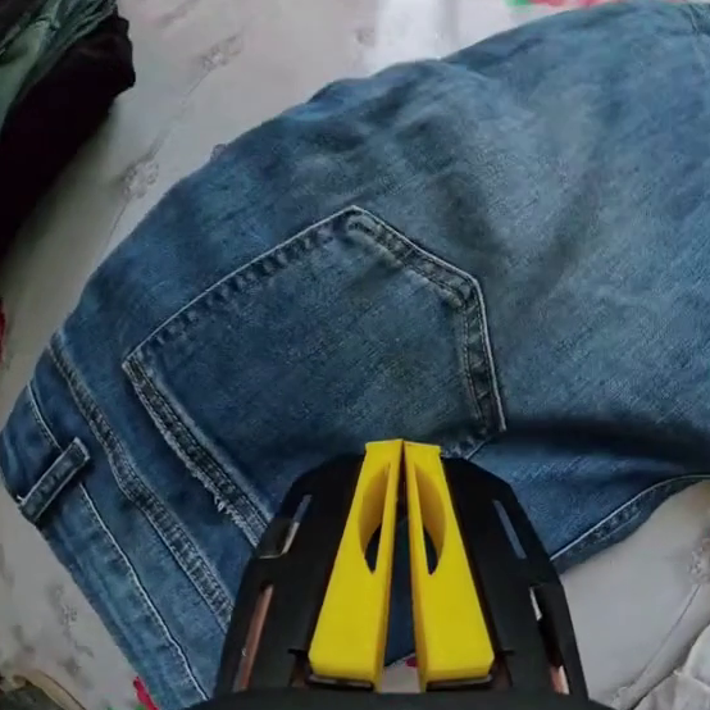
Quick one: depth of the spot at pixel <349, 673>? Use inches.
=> 1.9
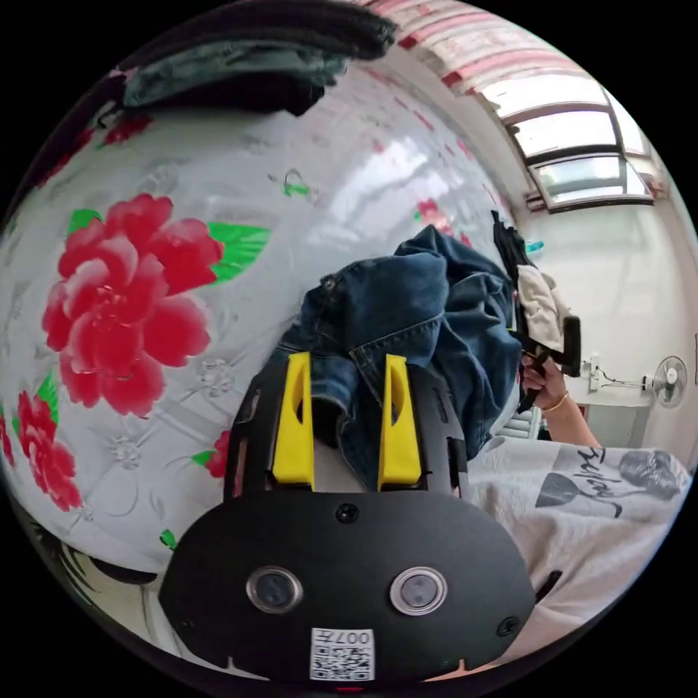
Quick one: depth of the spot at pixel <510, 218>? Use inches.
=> 51.3
